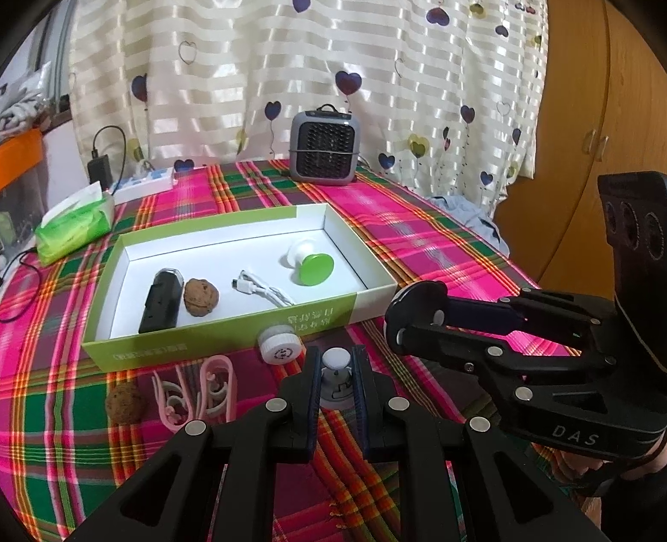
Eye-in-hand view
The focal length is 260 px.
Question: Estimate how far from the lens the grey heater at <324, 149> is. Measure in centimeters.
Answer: The depth is 41.3 cm.

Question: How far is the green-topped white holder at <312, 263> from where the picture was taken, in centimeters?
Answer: I'd say 22.1 cm.

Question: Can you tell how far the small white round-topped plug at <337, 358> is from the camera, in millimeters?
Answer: Its depth is about 108 mm.

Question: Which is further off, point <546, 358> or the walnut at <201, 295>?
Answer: The walnut at <201, 295> is farther.

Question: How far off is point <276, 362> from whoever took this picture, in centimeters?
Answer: Roughly 16.6 cm.

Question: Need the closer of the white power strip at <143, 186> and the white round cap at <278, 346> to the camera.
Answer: Should be the white round cap.

